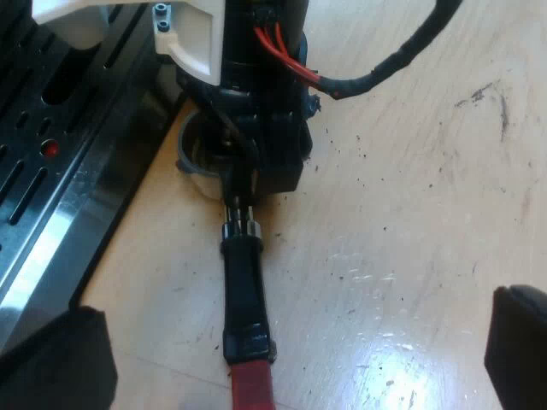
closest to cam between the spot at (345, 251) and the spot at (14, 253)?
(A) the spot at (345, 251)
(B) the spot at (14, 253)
B
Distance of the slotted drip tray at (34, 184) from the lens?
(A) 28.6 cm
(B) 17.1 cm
A
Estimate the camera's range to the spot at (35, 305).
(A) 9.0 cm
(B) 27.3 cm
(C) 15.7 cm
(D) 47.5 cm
B
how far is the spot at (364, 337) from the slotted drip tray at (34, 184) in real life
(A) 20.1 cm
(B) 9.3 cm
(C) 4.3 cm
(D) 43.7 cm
A
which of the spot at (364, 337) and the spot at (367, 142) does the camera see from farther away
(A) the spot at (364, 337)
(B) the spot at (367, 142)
B
